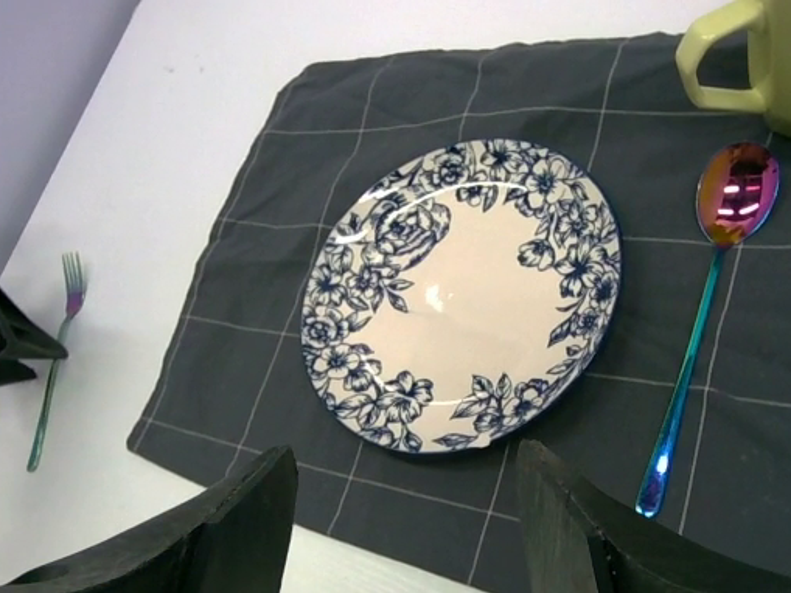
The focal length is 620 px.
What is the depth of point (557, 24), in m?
0.444
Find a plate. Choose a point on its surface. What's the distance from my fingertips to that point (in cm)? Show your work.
Where the fingertips would meet: pixel (405, 456), depth ~ 14.9 cm
Plate: pixel (463, 295), depth ~ 39.0 cm
Forward = object depth - fingertip depth = 39.0 - 14.9 = 24.1 cm
Right of the fingertips ~ 2.8 cm
Down from the fingertips ~ -7.1 cm
Distance = sqrt(forward**2 + right**2 + down**2) = sqrt(24.1**2 + 2.8**2 + (-7.1)**2) = 25.3 cm
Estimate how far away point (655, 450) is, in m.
0.316
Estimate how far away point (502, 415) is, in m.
0.345
